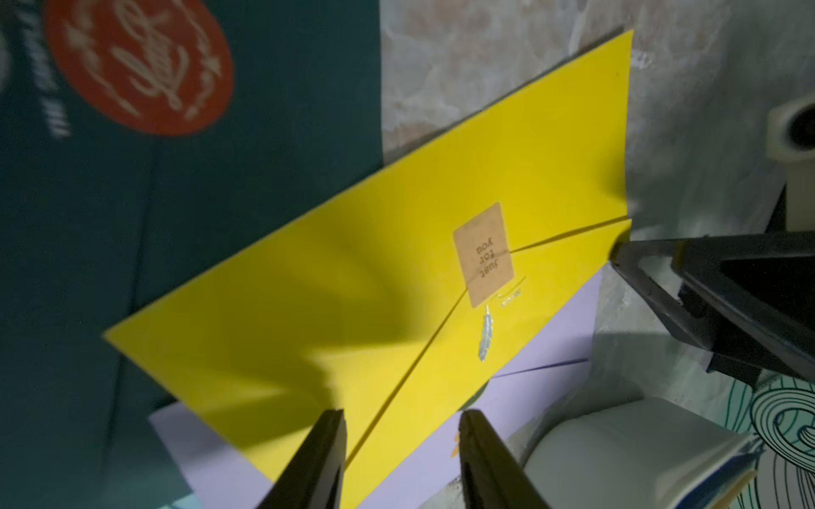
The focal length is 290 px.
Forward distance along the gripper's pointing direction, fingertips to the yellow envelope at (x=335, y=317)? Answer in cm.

1.7 centimetres

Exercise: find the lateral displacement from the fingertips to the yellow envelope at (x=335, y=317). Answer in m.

0.023 metres to the left

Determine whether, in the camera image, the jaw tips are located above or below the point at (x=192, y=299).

below

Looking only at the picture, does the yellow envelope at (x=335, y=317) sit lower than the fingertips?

no

